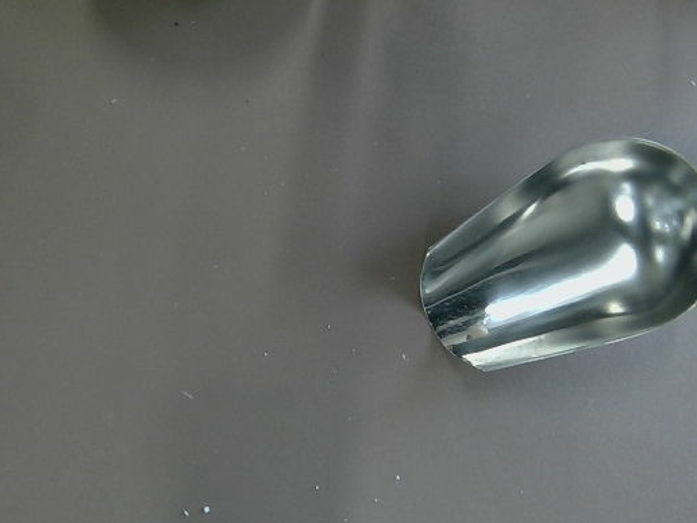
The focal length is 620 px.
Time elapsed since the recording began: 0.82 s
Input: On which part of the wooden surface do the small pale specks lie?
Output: The surface is plain grey, without visible wood grain.
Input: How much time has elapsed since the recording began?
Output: The time elapsed since the recording began is 0.82 s.
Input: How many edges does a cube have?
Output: Twelve edges.
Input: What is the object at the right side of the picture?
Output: A shiny metal scoop.
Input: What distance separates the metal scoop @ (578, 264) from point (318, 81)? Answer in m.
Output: 0.18 m
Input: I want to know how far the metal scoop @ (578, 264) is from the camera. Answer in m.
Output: 0.32 m
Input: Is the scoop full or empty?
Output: The scoop appears to be empty.
